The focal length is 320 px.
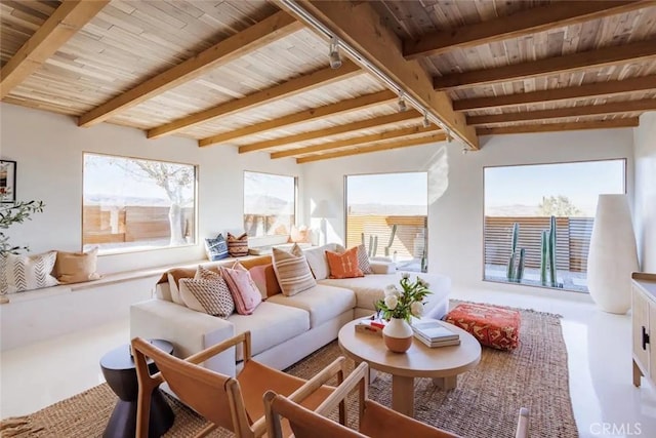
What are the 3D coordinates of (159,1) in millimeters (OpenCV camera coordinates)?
(-1037, -1336, 1981)

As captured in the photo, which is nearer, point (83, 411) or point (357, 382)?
point (357, 382)

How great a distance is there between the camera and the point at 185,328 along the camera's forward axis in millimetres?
2219

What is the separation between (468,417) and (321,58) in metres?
2.92

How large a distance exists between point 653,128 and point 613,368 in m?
2.72

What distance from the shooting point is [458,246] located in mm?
5691

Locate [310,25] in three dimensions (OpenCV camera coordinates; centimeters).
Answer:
(-10, -113, 188)

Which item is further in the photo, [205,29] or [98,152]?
[98,152]

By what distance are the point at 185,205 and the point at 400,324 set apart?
14.6 ft

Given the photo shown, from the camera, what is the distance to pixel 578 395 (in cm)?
237

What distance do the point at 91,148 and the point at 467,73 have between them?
15.0 ft

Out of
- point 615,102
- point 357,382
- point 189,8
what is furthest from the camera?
point 615,102

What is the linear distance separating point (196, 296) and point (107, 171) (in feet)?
10.1

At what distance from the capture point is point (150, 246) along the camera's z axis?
4.89m

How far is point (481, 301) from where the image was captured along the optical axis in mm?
4711

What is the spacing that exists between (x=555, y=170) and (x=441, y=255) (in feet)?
7.25

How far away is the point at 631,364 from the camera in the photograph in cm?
277

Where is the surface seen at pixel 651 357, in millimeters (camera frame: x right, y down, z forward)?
(2107, 902, 2100)

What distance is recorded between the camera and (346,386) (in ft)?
4.62

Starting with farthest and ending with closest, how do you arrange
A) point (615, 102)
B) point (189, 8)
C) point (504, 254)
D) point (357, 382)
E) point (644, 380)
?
point (504, 254) → point (615, 102) → point (644, 380) → point (189, 8) → point (357, 382)

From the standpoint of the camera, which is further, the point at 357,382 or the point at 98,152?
the point at 98,152

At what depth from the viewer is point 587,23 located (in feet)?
7.48

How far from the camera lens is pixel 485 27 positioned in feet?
7.24
